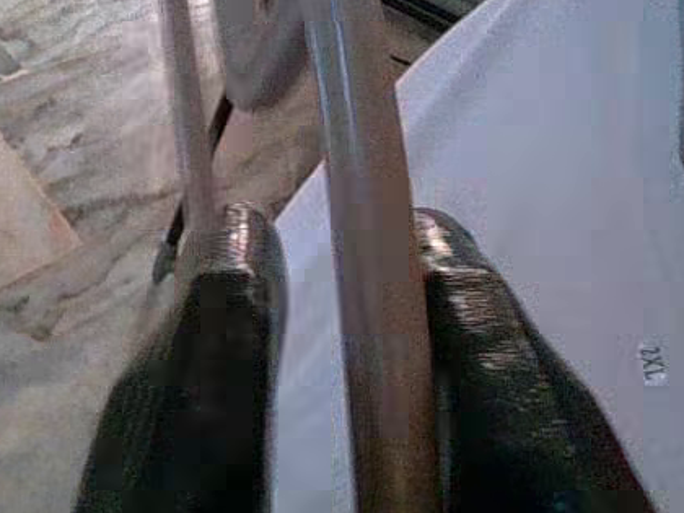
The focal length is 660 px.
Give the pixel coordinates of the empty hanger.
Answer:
[370, 219]

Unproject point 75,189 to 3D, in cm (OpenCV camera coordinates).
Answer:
(-33.3, -8.2, 80.0)

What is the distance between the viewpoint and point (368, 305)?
72 millimetres

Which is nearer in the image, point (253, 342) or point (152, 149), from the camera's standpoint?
point (253, 342)

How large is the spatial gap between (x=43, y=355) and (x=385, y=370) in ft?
2.320

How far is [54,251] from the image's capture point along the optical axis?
751 millimetres

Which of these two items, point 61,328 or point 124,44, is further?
point 124,44

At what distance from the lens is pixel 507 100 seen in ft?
0.785

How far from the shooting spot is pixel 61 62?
2.921 ft

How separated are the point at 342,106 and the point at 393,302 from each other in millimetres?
23

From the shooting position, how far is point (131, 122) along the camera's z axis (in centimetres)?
88.0

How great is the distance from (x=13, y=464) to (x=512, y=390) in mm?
689

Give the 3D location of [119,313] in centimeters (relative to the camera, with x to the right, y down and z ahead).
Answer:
(-25.2, 6.5, 74.2)

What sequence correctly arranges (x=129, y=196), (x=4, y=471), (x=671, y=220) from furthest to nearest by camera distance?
(x=129, y=196) → (x=4, y=471) → (x=671, y=220)

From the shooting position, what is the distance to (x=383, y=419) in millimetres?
69

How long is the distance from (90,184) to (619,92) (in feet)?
2.387

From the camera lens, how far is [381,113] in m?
0.075

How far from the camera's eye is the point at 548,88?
22.7 cm
